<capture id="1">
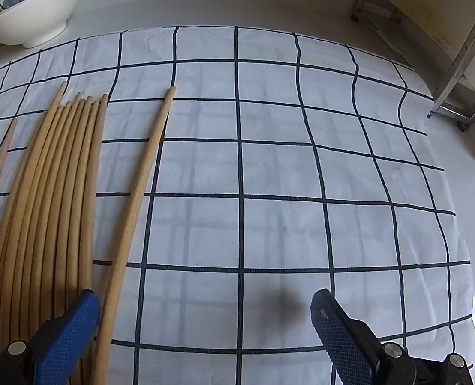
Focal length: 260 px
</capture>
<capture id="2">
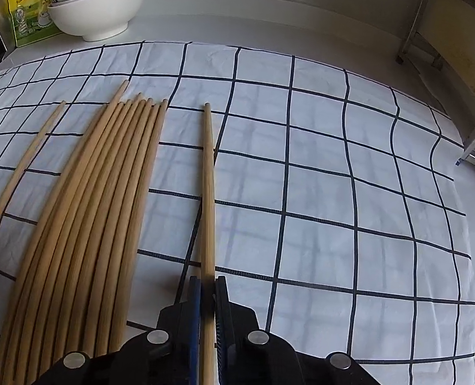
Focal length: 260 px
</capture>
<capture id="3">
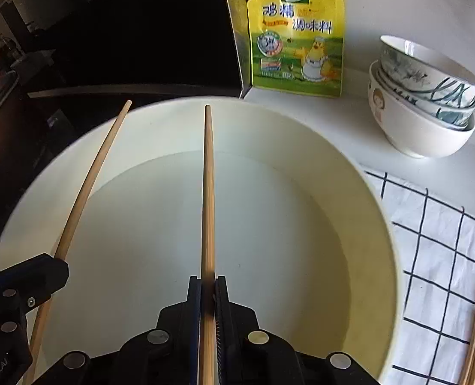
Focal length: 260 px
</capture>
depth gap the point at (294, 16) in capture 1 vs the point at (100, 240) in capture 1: 160 mm
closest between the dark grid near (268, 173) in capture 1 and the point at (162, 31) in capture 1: the dark grid near (268, 173) in capture 1
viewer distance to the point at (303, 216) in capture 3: 200 mm
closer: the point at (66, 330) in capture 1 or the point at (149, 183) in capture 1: the point at (66, 330) in capture 1
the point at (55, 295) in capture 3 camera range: 177 mm
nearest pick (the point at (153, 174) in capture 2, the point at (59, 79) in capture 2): the point at (153, 174) in capture 2
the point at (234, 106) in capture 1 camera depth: 175 mm
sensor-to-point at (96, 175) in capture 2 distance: 151 mm
